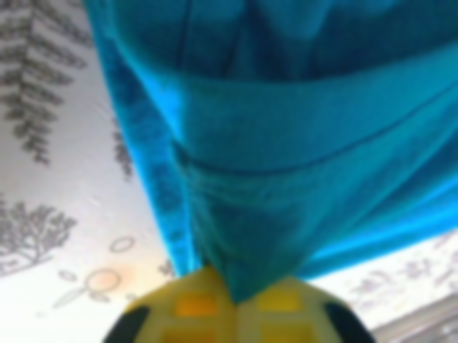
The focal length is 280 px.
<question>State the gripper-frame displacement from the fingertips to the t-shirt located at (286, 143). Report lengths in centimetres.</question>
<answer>1.2 centimeters to the right; 4.8 centimeters up; 0.4 centimeters back</answer>
